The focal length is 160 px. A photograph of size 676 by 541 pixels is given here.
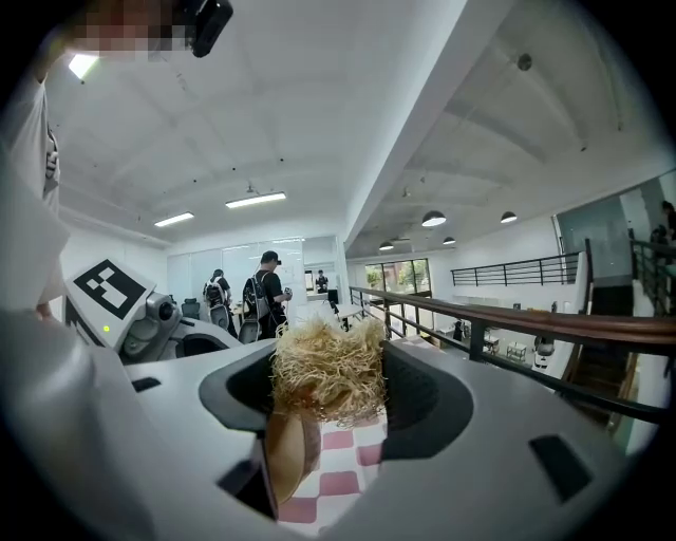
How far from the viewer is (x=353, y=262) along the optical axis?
22.312 feet

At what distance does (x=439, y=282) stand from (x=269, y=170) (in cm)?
808.8

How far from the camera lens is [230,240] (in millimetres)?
3822

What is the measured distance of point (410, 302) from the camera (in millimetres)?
1214

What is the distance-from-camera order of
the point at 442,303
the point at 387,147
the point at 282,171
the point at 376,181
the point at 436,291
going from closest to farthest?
the point at 442,303 → the point at 387,147 → the point at 376,181 → the point at 282,171 → the point at 436,291

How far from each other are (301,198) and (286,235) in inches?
41.97

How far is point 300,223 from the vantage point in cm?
392.1

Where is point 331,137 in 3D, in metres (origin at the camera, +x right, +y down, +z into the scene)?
(-0.058, -2.308, 2.444)

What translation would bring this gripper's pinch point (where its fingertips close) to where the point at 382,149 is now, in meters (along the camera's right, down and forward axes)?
(0.439, -1.085, 1.103)

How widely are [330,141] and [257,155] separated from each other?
142.5 centimetres

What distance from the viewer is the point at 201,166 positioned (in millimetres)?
2356

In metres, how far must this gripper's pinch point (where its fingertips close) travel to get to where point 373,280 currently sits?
6.947

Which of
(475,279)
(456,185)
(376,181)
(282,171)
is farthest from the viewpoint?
(475,279)

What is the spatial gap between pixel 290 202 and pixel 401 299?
12.261 feet

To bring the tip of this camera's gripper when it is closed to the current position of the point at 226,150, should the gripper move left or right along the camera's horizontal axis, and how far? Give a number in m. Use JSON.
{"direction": "left", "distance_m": 1.981}

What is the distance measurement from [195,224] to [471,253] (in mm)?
10129

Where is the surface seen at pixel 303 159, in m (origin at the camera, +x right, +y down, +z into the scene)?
(-0.622, -2.159, 2.868)

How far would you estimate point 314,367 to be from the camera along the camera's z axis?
0.065m

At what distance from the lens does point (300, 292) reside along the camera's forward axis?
3.950 metres

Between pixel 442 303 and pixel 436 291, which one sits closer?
pixel 442 303

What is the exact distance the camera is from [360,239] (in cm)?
630.9

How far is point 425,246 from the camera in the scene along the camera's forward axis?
5822mm

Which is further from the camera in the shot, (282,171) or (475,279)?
(475,279)

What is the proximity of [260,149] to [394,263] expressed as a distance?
6.451 metres

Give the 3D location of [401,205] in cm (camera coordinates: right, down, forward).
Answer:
(220.6, -195.5, 481.5)

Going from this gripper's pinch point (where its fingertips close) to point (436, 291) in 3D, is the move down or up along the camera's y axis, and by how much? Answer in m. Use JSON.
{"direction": "down", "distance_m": 1.185}

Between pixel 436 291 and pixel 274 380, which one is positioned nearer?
pixel 274 380
